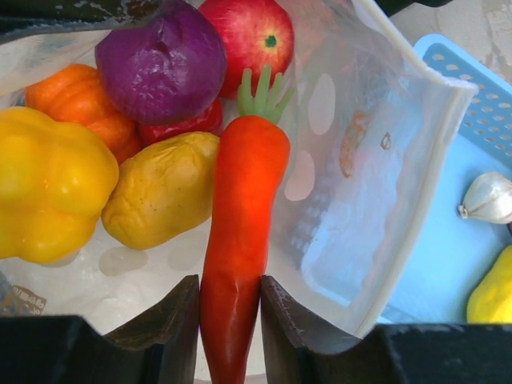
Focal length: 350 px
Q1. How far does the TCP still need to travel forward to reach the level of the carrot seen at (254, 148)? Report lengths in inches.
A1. 1.7 in ahead.

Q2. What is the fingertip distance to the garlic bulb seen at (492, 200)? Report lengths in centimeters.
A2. The gap is 30.7 cm.

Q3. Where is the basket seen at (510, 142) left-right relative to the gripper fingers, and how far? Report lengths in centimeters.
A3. Looks like 26.5 cm right.

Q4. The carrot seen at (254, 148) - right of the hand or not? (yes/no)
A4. yes

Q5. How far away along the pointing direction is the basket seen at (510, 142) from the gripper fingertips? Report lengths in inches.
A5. That'd be 7.4 in.

